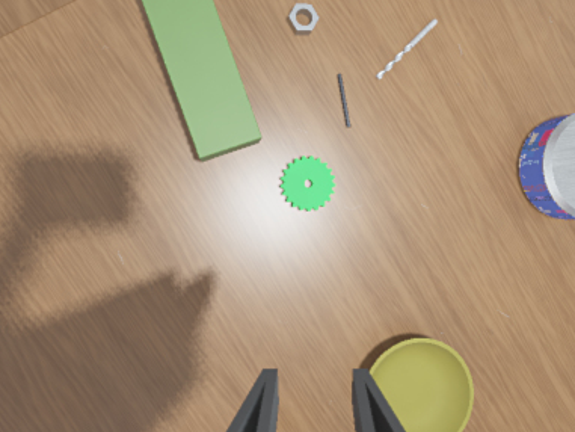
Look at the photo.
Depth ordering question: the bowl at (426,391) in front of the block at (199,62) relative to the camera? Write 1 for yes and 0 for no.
0
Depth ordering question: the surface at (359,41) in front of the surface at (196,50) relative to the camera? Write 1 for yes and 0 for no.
0
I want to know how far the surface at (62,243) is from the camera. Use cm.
29.2 centimetres.
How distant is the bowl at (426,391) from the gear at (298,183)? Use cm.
19.1 centimetres.
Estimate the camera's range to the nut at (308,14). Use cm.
30.5 centimetres.
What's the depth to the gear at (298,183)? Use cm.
30.5 centimetres.
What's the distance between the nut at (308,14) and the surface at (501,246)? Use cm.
24.0 centimetres.
